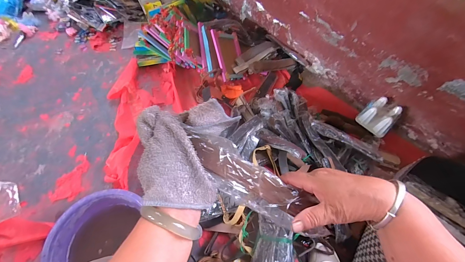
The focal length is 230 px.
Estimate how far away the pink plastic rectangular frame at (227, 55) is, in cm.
102.3
